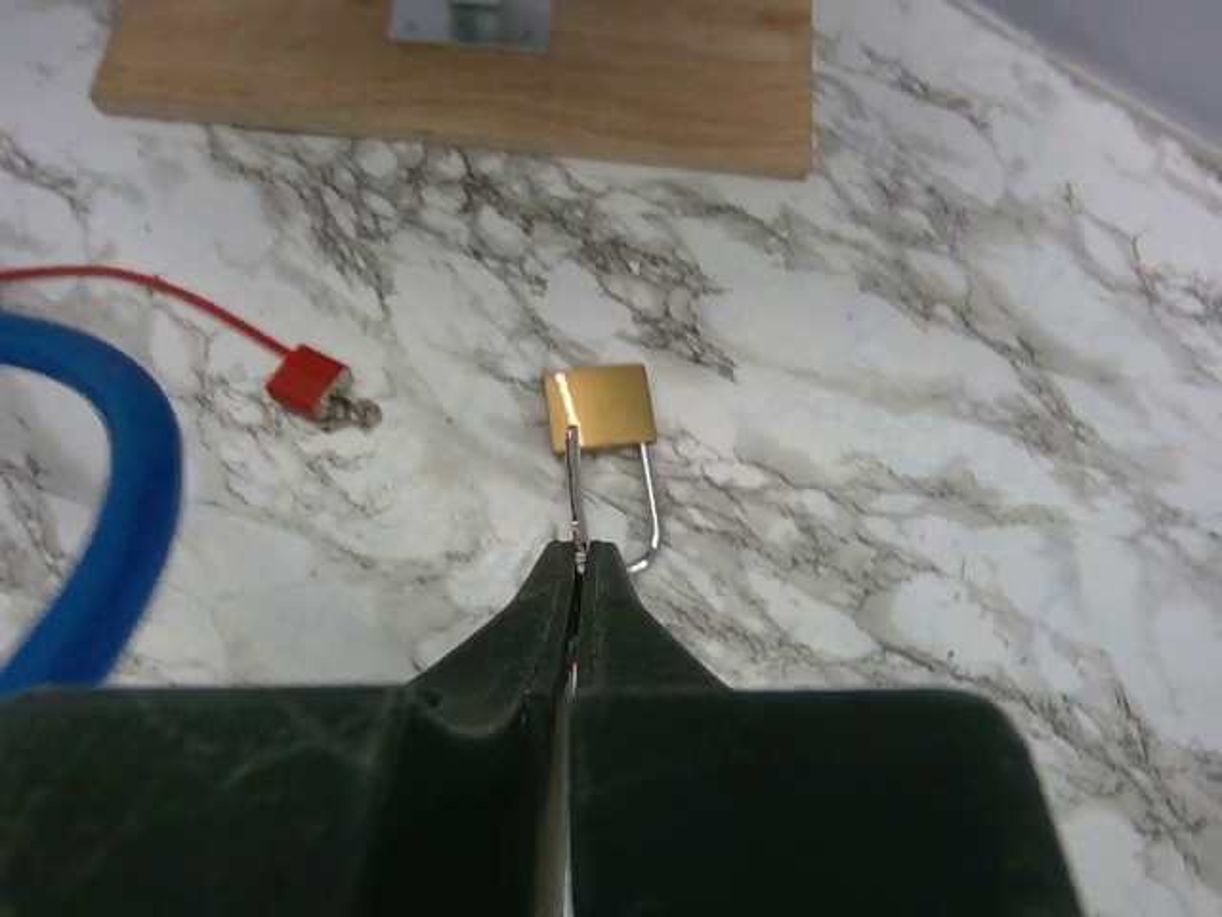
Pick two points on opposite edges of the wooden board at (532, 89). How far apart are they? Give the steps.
Real size: about 44.6 cm
Endpoints: (90, 89), (812, 89)
Size in pixels = 812 - 90 = 722 px
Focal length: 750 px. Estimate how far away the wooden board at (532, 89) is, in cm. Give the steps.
Depth = focal length * real size / size in pixels = 750 * 44.6 / 722 = 46.3 cm
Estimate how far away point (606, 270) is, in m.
0.446
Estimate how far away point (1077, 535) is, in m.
0.415
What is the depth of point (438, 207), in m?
0.452
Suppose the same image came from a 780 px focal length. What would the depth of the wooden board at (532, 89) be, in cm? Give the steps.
Depth = focal length * real size / size in pixels = 780 * 44.6 / 722 = 48.2 cm
